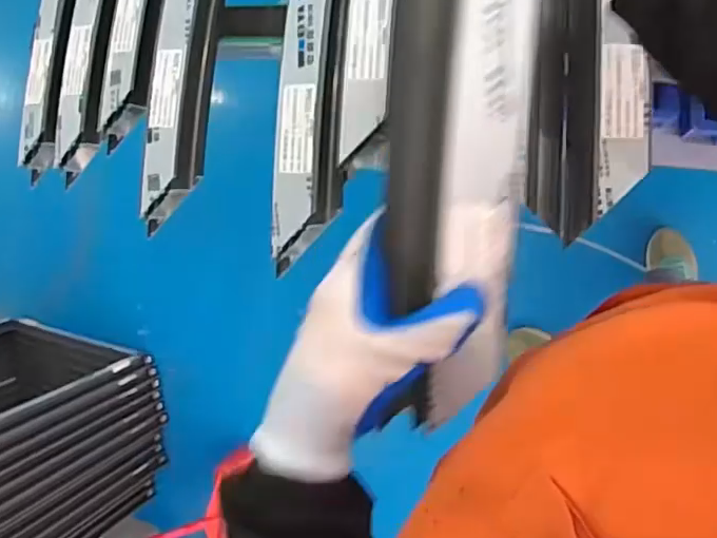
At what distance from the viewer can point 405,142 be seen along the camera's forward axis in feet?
1.165

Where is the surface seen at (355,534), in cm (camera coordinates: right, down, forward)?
(-0.9, 14.2, 32.8)

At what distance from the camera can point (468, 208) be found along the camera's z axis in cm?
32.0

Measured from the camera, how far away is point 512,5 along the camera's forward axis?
0.291 metres

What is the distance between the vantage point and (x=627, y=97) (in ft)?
1.365

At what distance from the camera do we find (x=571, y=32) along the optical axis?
1.532 ft

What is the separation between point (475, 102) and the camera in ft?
1.002

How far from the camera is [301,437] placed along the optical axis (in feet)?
1.097

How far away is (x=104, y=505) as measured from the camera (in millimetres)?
1549

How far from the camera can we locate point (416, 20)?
340 mm
